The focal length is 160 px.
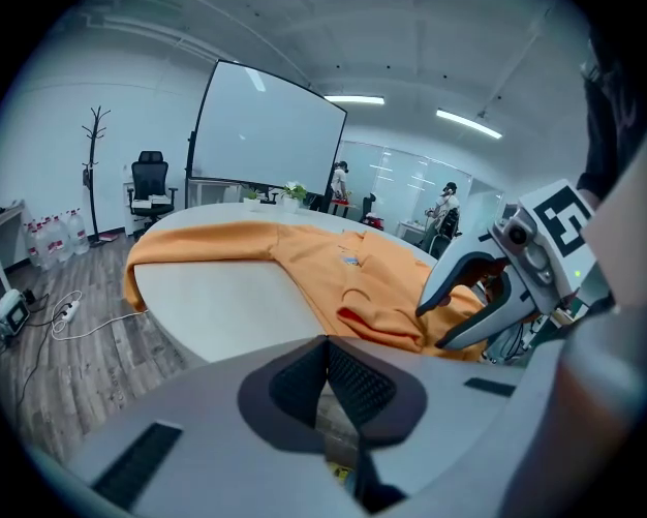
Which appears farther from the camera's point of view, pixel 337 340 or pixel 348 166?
pixel 348 166

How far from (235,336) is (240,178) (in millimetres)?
1234

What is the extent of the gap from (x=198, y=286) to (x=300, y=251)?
0.17m

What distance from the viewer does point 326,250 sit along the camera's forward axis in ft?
1.05

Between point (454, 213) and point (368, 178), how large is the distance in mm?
2318

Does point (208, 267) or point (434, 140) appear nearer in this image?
point (208, 267)

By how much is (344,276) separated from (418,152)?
14.077ft

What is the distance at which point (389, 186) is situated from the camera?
3438 mm

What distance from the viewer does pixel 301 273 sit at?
0.23 meters

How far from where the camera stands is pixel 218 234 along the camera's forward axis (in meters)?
0.26

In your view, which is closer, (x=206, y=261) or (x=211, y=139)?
(x=206, y=261)

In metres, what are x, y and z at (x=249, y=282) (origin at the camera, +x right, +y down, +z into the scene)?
(-0.099, 0.032, 0.196)

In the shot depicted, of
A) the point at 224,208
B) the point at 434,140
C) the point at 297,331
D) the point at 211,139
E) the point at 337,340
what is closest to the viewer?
the point at 337,340

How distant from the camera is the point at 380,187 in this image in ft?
11.56

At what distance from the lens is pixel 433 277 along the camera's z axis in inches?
5.44

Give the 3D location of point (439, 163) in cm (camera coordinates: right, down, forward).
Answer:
(269.0, -220.4, 278.8)

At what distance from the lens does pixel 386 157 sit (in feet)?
10.73

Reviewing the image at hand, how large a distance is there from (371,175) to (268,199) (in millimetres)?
2562

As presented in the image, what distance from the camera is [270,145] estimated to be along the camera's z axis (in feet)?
3.31

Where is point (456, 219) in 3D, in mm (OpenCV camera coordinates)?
(1993, -591, 1895)

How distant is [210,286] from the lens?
16.7 cm

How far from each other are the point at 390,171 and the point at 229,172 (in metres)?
3.63

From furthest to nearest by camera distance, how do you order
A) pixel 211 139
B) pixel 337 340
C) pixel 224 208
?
pixel 211 139 > pixel 224 208 > pixel 337 340
